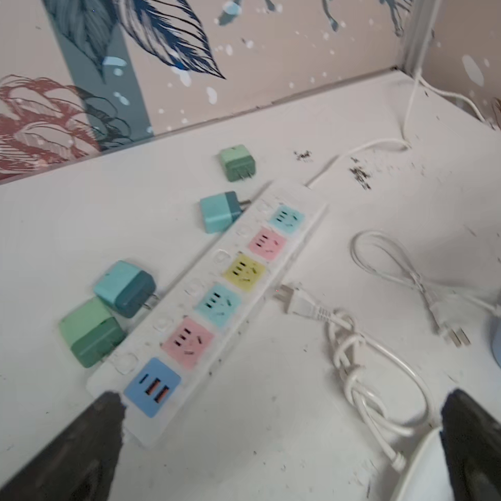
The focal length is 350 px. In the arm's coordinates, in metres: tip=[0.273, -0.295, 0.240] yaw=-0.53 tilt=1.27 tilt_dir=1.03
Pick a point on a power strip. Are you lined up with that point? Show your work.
Power strip: at (174, 350)
Going straight down, the gripper lands: below the picture
Gap right in the picture: about -0.082 m
Gap up in the picture: about 0.108 m
Picture right, in the arm's axes = (cos(yaw), sin(yaw)) = (cos(-0.53), sin(-0.53)) = (0.863, -0.506)
Picture up, in the arm's axes = (-sin(yaw), cos(yaw)) = (0.506, 0.863)
Move = gap right * picture right + gap up * picture up = -0.082 * (0.863, -0.506) + 0.108 * (0.506, 0.863) = (-0.016, 0.135) m
Goal = tip + move = (0.273, -0.295) + (-0.016, 0.135) = (0.257, -0.160) m
Distance to move = sqrt((-0.016)^2 + 0.135^2) = 0.136 m
Lined up (within 0.02 m)? 0.136 >= 0.02, so no
